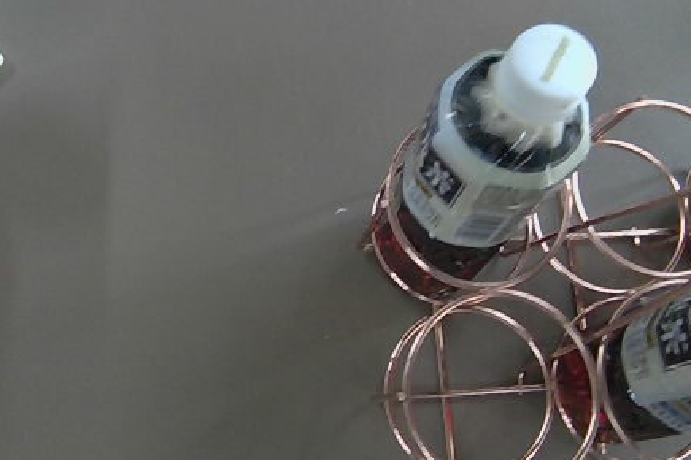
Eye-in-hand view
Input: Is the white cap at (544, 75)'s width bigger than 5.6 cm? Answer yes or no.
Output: No
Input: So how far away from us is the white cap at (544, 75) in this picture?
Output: 9.7 in
